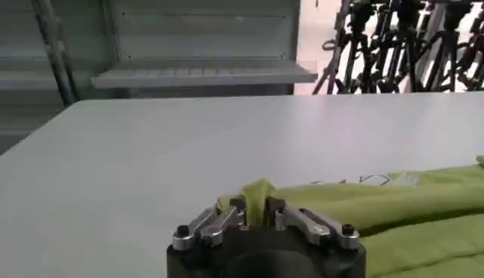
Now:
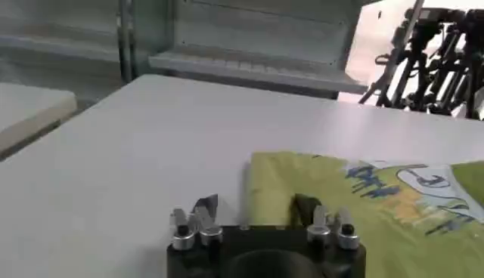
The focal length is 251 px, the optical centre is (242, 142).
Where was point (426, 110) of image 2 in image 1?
[376, 88]
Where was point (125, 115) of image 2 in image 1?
[53, 152]
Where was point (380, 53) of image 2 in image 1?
[325, 39]
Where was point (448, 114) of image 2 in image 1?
[396, 88]
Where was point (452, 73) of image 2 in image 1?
[392, 49]
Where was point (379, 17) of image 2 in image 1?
[316, 6]
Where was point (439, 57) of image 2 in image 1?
[377, 36]
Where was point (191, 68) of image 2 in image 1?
[139, 83]
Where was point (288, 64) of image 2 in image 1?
[239, 63]
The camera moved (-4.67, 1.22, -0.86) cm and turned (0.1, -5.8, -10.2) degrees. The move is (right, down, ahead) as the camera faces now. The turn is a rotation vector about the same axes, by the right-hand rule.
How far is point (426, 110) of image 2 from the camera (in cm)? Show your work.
Match in image 1: (376, 88)
Lens distortion: small
Without the rotation = (376, 88) rotated by (-0.1, 5.8, 10.2) degrees = (419, 113)
Shift in x = 419 − 426 = -7 px, too small to triangulate
Depth ≈ 121.2 cm
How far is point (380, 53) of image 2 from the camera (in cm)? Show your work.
Match in image 1: (325, 39)
Lens distortion: small
Without the rotation = (325, 39) rotated by (-0.1, 5.8, 10.2) degrees = (372, 54)
Shift in x = 372 − 380 = -8 px, too small to triangulate
Depth ≈ 133.7 cm
